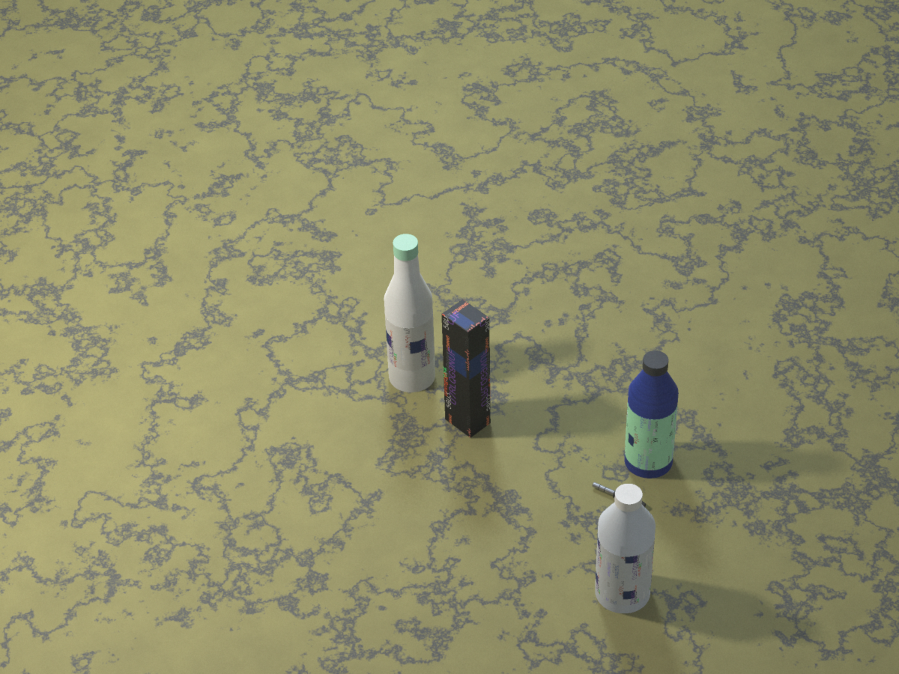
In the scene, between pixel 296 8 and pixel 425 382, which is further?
pixel 296 8

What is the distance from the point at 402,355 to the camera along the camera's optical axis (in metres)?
2.526

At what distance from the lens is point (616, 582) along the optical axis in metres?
2.277

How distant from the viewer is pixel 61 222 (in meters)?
2.820

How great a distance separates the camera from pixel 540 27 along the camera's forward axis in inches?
122.97

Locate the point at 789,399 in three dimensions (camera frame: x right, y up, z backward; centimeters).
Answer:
(43.0, -7.9, -254.9)

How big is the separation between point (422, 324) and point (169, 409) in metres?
0.346

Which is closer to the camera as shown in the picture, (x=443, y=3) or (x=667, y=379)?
(x=667, y=379)

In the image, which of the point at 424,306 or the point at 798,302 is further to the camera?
the point at 798,302

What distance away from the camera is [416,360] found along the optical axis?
2.533 metres

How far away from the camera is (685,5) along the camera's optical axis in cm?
315.6

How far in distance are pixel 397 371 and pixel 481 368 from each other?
0.491ft

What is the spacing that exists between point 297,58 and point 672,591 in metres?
1.148

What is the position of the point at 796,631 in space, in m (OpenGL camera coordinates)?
(0.395, -0.335, -2.291)

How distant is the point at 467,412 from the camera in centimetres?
248.3

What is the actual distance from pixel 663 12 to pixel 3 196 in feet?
3.460

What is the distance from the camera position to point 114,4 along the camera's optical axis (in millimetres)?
3192
